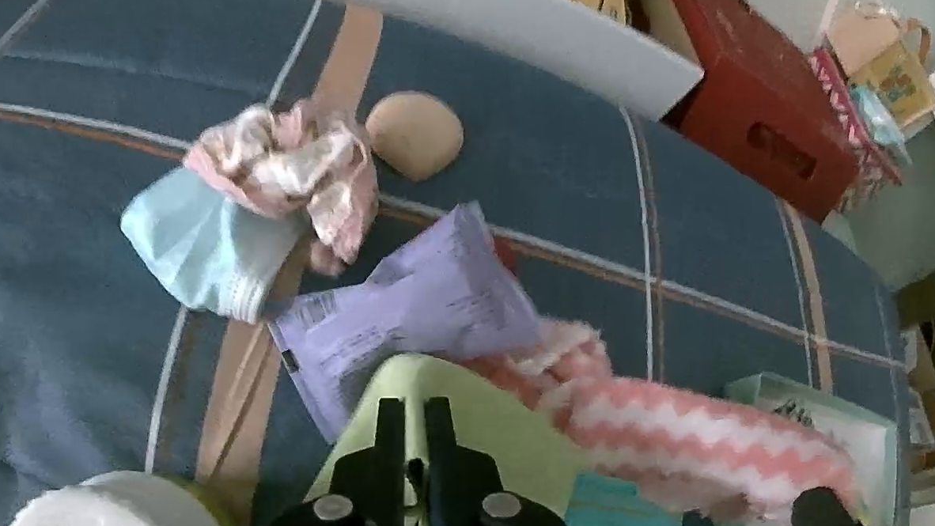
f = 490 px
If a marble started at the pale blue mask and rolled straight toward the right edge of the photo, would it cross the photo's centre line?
yes
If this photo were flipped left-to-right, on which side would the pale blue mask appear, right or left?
right
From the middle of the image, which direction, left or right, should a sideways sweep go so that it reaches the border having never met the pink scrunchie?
right
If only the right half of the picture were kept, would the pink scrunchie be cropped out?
yes
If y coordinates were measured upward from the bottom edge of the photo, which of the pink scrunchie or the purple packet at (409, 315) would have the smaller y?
the purple packet
